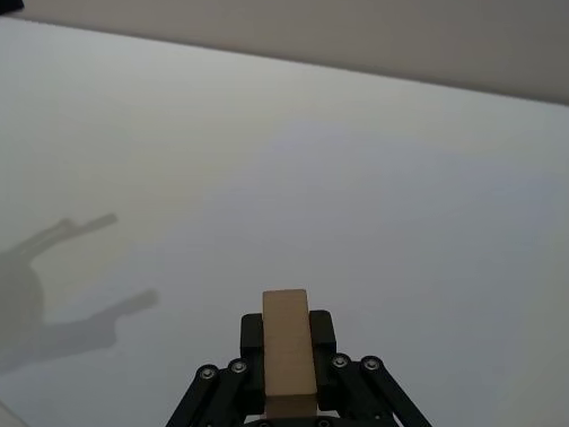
Q1. camera to the white sheet near (x=366, y=245) distance pls
Answer in a sentence.
A1. The white sheet near (x=366, y=245) sits about 279mm away.

Q2. Which is the far one, the stamp near (x=289, y=351) or pixel (x=197, y=48)? Answer in a sentence.
A2. The more distant is pixel (x=197, y=48).

Q3. Give me the depth of pixel (x=535, y=371). Tell me briefly.
A3. 213mm or so.

Q4. Along the viewing direction, how far away is pixel (x=427, y=25)? Answer in a sentence.
A4. It's roughly 407mm from the lens.

Q5. Depth estimate for pixel (x=505, y=129), please. Tell me briefly.
A5. 363mm, roughly.

Q6. is pixel (x=471, y=215) more distant from the lens than pixel (x=321, y=345)
Yes or no?
A6. yes

Q7. What is the distance between the camera and pixel (x=285, y=138)? Tell me briefly.
A7. Around 376mm.

Q8. If I drew a straight line from pixel (x=471, y=215) to pixel (x=321, y=345), how long would it be? Tell me briefly.
A8. Around 182mm, point to point.

